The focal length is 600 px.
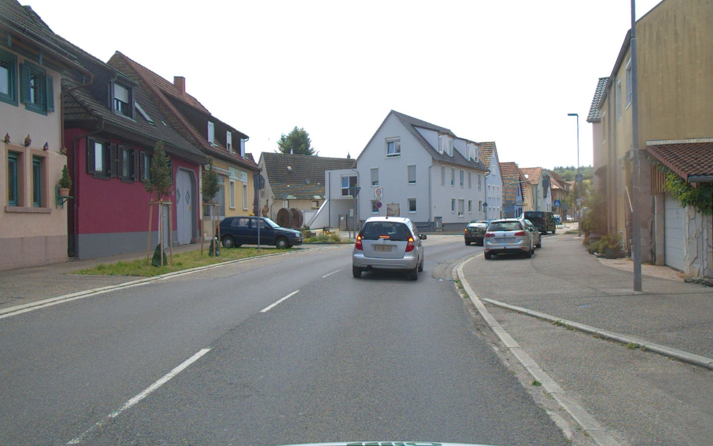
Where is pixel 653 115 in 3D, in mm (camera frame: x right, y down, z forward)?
(8646, -2955, 17837)

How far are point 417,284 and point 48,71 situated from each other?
13032mm

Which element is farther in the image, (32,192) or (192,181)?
(192,181)

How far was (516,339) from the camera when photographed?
7883 millimetres

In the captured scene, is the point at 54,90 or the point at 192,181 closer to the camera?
the point at 54,90

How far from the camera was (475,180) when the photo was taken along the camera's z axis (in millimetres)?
67175

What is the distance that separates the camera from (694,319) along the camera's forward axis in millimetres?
8251

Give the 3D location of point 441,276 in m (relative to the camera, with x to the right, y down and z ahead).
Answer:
(2.24, 1.54, 16.89)

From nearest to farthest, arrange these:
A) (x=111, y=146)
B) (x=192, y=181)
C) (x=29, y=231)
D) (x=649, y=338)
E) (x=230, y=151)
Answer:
(x=649, y=338) → (x=29, y=231) → (x=111, y=146) → (x=192, y=181) → (x=230, y=151)

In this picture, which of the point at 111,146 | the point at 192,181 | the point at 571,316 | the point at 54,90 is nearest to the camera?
the point at 571,316

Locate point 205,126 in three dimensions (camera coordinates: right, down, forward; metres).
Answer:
(-9.06, -5.09, 34.70)

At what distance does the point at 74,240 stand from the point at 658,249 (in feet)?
59.4

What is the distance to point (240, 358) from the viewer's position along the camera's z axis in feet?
22.0

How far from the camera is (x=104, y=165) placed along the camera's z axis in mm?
21831

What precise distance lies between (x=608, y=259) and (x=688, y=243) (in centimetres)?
566

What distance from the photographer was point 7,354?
6708 mm

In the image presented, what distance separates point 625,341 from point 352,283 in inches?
317

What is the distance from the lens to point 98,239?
21004 millimetres

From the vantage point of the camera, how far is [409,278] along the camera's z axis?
1603 cm

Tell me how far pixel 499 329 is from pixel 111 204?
57.4 ft

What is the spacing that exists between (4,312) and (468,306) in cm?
773

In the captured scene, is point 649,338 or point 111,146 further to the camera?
point 111,146

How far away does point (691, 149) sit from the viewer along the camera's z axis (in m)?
15.8
